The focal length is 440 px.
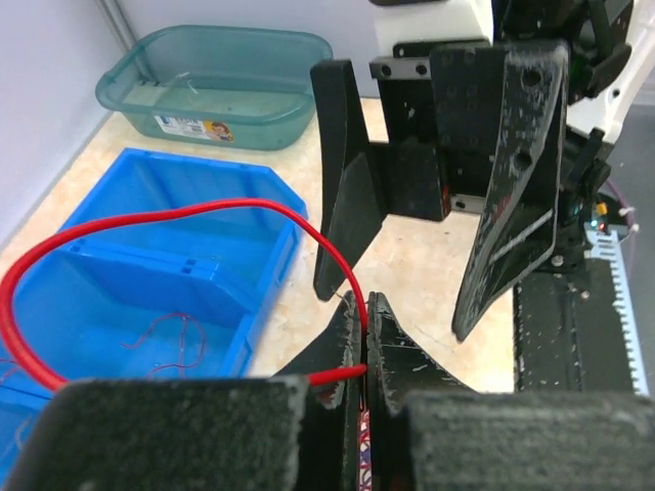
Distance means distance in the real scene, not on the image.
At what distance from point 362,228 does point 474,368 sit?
11.80 inches

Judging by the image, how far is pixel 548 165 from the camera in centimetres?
19.1

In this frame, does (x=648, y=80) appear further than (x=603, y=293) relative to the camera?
Yes

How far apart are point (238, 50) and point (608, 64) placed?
2.257ft

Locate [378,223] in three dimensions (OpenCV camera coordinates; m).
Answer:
(0.031, -0.013, 0.267)

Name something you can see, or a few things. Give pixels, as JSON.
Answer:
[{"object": "red cable", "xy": [130, 220]}]

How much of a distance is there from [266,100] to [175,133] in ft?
0.565

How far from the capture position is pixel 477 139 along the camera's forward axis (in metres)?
0.213

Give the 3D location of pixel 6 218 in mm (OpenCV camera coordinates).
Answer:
(-477, -41, 698)

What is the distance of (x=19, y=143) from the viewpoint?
712mm

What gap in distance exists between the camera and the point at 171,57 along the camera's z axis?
2.864 feet

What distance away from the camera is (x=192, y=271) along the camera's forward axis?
46.2cm

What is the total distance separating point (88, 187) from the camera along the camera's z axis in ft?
2.390

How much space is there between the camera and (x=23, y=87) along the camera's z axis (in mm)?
706

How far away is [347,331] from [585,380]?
450 millimetres

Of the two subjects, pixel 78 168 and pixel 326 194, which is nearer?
pixel 326 194

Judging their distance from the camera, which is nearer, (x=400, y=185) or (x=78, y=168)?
(x=400, y=185)

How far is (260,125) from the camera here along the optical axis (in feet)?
2.144
